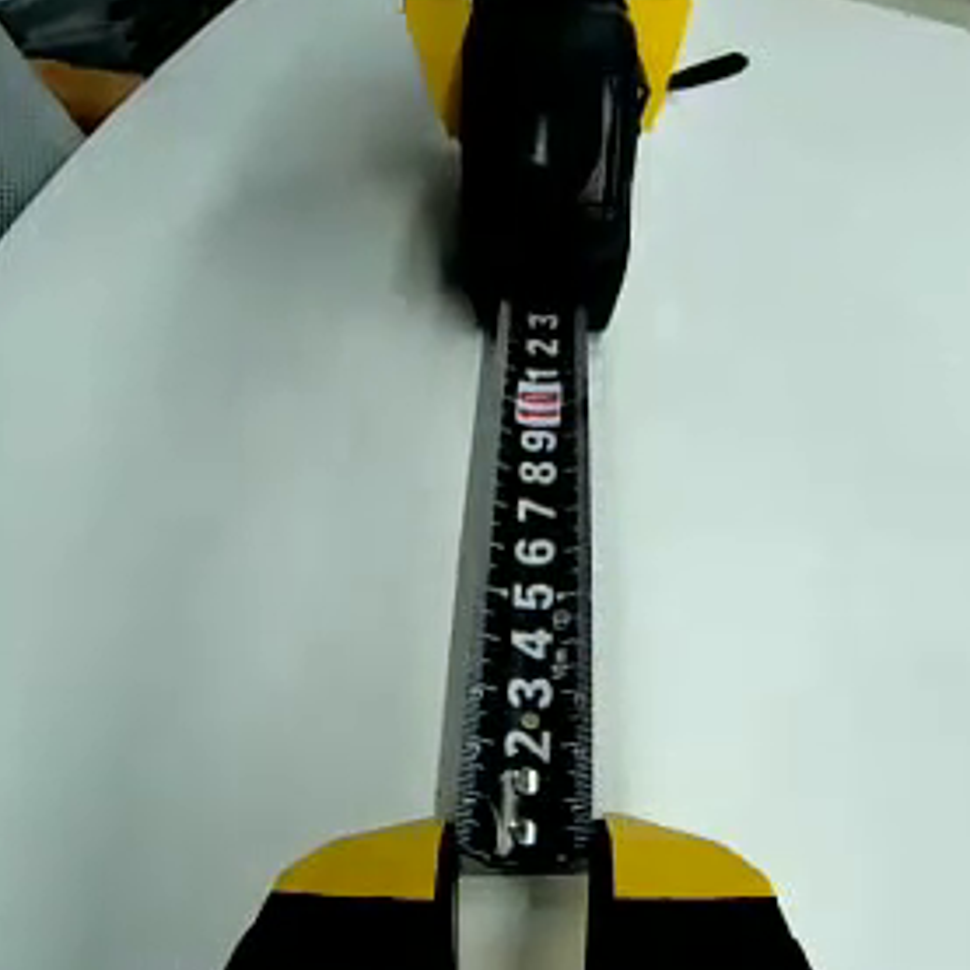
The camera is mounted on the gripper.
The tape measure seen at (530,740) — how wide is it in reality? Measure in centimetres. Digits only.
Answer: 2.1
Tell me the distance from the camera to the tape measure seen at (530,740). Measure in centimetres. Digits only.
Answer: 12.5
